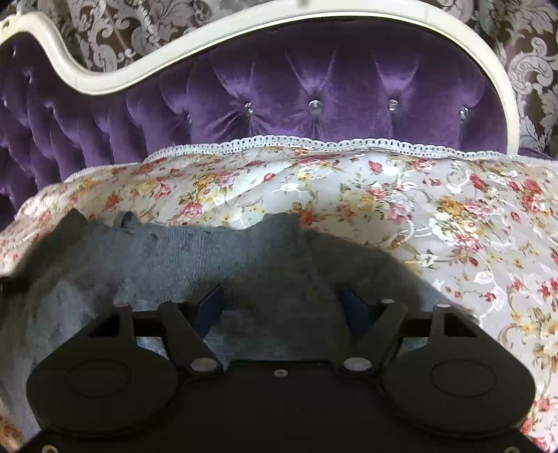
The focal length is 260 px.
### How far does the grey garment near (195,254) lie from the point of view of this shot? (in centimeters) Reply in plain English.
As far as I can tell, the grey garment near (195,254) is 17.2 centimeters from the camera.

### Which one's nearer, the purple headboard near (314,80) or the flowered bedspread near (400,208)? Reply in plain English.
Comparing the purple headboard near (314,80) and the flowered bedspread near (400,208), the smaller distance from the camera belongs to the flowered bedspread.

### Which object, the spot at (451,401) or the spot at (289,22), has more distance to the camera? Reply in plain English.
Of the pair the spot at (451,401) and the spot at (289,22), the one farther out is the spot at (289,22).

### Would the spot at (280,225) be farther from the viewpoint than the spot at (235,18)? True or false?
false

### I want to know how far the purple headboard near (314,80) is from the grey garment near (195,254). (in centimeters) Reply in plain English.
The real-world distance between the purple headboard near (314,80) and the grey garment near (195,254) is approximately 22.6 centimeters.

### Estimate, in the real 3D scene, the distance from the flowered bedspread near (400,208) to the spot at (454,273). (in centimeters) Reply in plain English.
A string stretched from the flowered bedspread near (400,208) to the spot at (454,273) would measure 6.9 centimeters.

